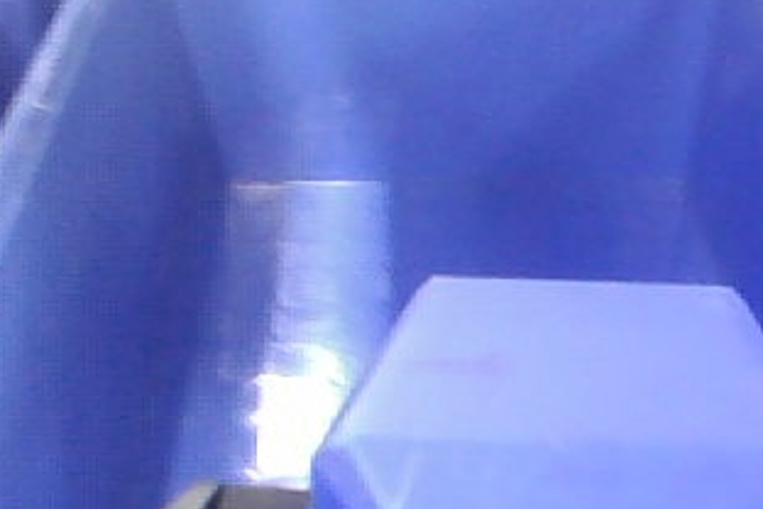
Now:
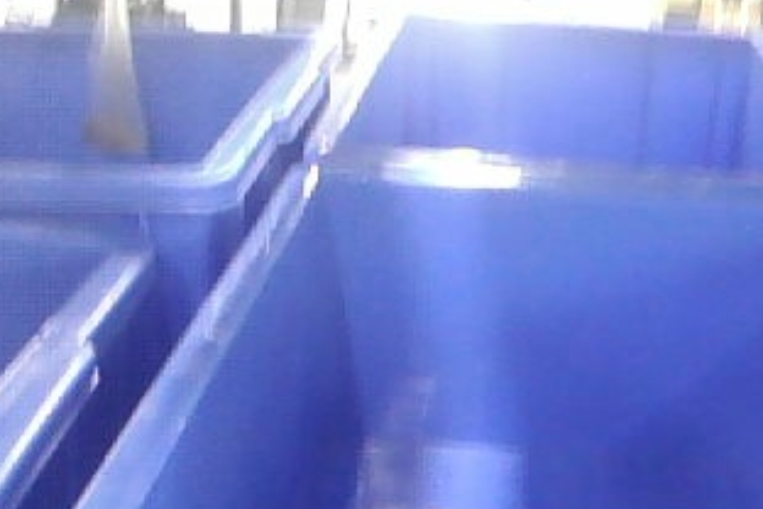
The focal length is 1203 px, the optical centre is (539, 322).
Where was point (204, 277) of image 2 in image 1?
[30, 36]
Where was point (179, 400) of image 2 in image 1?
[16, 176]
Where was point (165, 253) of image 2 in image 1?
out of view
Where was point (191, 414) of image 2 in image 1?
[30, 190]
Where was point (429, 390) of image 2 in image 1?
[287, 128]
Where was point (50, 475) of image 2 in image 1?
out of view
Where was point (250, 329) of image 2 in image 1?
[84, 92]
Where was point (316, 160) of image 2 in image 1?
out of view
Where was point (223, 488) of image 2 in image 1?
[77, 254]
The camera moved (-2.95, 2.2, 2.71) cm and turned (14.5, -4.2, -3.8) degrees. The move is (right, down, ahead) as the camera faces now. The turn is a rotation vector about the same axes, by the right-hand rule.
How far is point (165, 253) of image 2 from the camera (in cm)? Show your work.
In image 1: out of view, so can't triangulate
Estimated depth ~ 56.9 cm
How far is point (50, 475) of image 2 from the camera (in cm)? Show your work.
In image 1: out of view, so can't triangulate
Estimated depth ~ 42.7 cm
